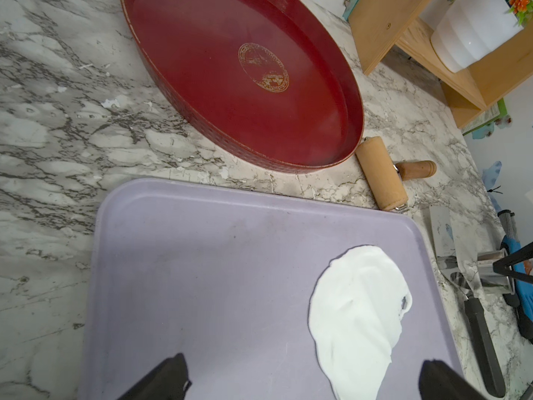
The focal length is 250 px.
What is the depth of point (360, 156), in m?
0.361
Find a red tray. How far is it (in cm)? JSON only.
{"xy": [247, 66], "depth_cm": 30.6}
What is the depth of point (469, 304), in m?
0.379
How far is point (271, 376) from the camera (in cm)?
20.4
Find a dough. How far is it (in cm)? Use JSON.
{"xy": [360, 304], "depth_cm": 27.8}
